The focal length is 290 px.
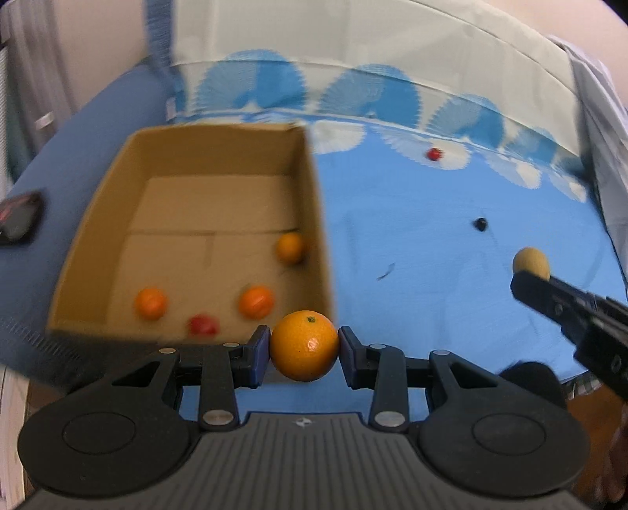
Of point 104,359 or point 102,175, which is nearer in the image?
point 104,359

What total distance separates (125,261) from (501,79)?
0.968 meters

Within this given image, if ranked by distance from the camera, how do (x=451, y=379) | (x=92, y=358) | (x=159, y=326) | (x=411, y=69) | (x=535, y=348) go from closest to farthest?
(x=451, y=379) → (x=92, y=358) → (x=159, y=326) → (x=535, y=348) → (x=411, y=69)

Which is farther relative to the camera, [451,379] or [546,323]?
[546,323]

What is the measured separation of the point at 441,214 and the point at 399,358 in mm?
506

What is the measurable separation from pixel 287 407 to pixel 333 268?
8.23 inches

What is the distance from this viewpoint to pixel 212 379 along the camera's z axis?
7.6cm

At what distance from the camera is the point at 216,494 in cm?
3.8

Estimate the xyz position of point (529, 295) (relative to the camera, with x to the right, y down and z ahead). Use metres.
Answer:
(0.145, 0.021, 0.148)

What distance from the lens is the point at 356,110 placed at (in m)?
0.645

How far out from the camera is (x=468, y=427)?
5.1 cm

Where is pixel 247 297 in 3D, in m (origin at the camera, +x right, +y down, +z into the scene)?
(-0.065, 0.040, 0.319)

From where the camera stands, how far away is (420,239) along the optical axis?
1.577 feet

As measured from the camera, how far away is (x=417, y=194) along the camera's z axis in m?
0.545

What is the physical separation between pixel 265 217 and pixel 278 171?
0.340 feet

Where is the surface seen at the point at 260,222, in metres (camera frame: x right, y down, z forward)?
(-0.068, -0.059, 0.431)

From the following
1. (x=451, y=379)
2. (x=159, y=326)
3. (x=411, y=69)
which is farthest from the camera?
(x=411, y=69)

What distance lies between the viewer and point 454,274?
1.453 ft

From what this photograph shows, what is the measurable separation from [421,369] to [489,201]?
636 millimetres

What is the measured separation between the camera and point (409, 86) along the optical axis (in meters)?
0.597

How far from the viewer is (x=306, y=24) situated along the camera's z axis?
48.7 centimetres

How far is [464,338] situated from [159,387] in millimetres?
421
